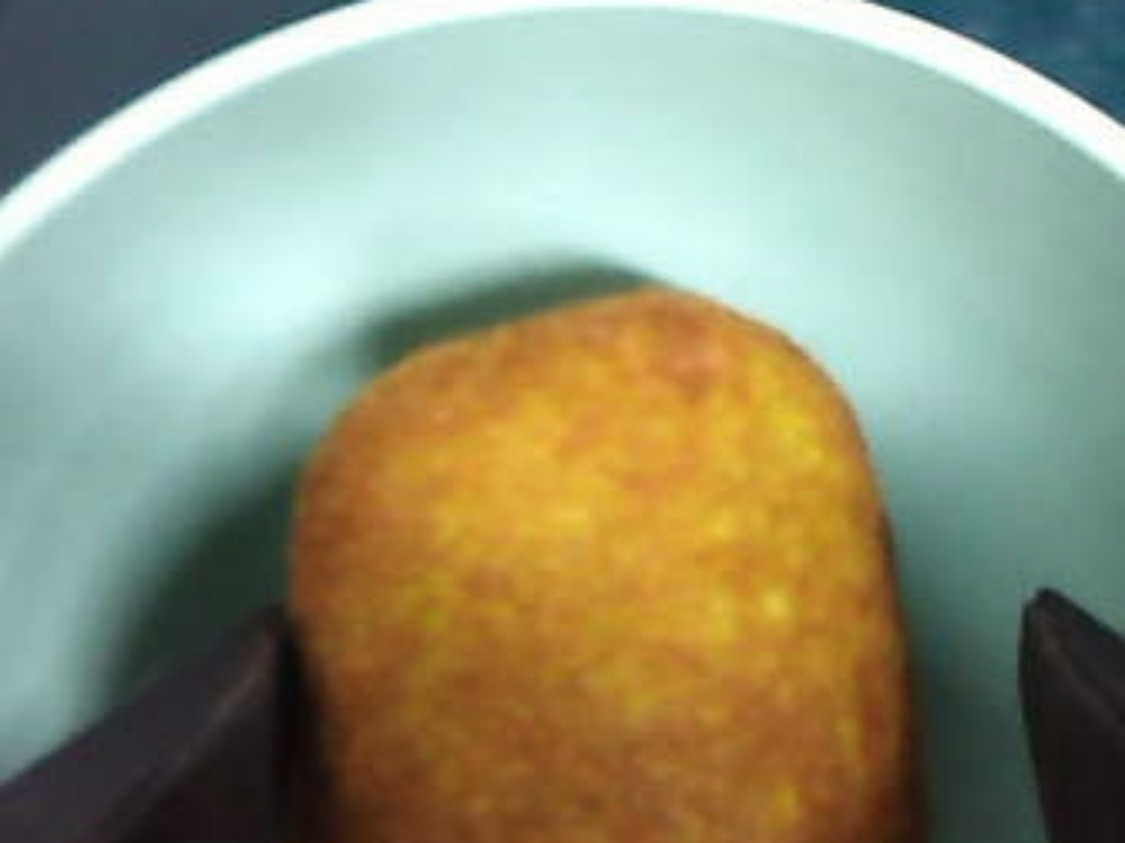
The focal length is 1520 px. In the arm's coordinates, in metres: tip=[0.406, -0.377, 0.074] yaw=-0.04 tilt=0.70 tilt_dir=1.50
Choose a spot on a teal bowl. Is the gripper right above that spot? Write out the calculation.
Teal bowl: at (31, 495)
Going straight down, the gripper lands at: (679, 644)
Gap right in the picture ≈ -0.052 m
Gap up in the picture ≈ 0.012 m
Picture right, in the arm's axes = (cos(yaw), sin(yaw)) = (cos(-0.04), sin(-0.04)) = (0.999, -0.040)
Picture up, in the arm's axes = (-sin(yaw), cos(yaw)) = (0.040, 0.999)
Move = gap right × picture right + gap up × picture up = -0.052 × (0.999, -0.040) + 0.012 × (0.040, 0.999) = (-0.051, 0.014) m
Goal = tip + move = (0.406, -0.377) + (-0.051, 0.014) = (0.355, -0.363) m
Distance to move = √((-0.051)² + 0.014²) = 0.053 m
Lined up (within 0.02 m)? 0.053 ≥ 0.02, so no
